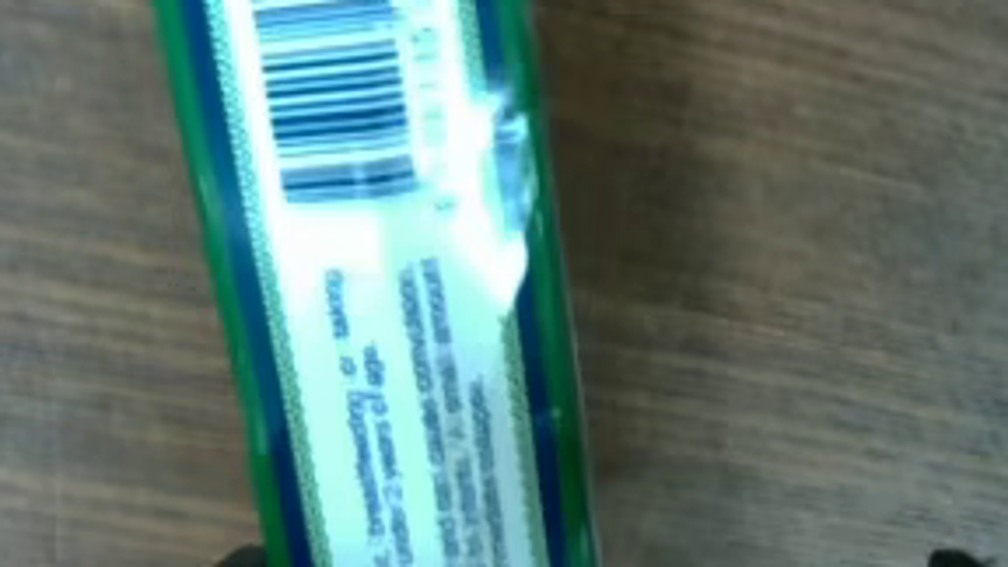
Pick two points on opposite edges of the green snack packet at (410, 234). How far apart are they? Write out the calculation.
True size ≈ 2.3 cm
Edges: (212, 260), (549, 217)
Size in the image = √((549 - 212)² + (260 - 217)²) = 340 px
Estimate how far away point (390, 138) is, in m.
0.075
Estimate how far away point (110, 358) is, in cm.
11.2
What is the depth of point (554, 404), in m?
0.081
